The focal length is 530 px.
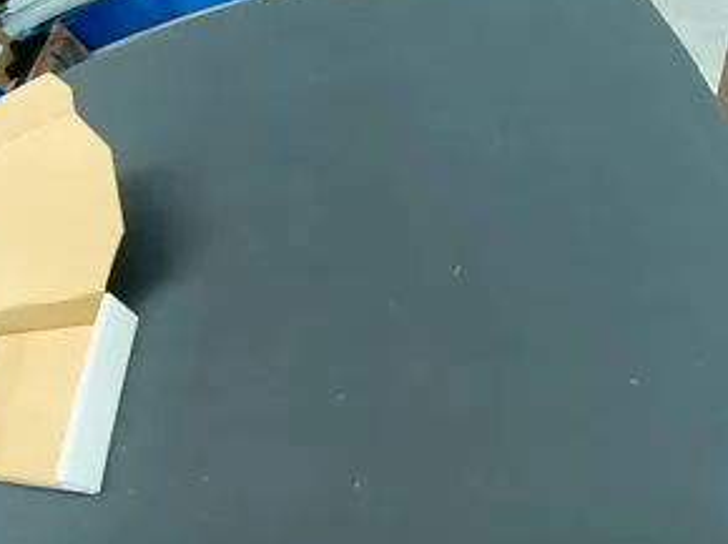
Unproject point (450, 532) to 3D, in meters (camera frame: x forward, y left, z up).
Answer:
(0.264, -0.053, -0.139)

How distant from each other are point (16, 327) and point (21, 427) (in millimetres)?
98

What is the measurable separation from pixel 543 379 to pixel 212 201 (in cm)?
29.6

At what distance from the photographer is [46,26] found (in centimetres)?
216.1

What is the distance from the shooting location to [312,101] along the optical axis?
473 mm

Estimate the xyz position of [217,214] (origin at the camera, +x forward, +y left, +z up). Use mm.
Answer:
(425, 118, 50)

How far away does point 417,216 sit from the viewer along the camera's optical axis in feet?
1.239

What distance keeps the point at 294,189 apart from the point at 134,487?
0.845 ft

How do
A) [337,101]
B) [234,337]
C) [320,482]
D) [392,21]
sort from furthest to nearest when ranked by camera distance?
[392,21], [337,101], [234,337], [320,482]

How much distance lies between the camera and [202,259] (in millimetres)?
403

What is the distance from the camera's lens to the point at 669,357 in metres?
0.288

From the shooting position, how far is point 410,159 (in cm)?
40.8

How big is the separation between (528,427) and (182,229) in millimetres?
310

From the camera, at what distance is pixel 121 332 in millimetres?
366

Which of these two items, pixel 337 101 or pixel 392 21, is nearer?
pixel 337 101

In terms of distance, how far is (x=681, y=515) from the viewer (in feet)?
0.787

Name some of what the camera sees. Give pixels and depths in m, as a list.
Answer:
- box (26,399): 0.372 m

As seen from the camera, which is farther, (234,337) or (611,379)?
(234,337)
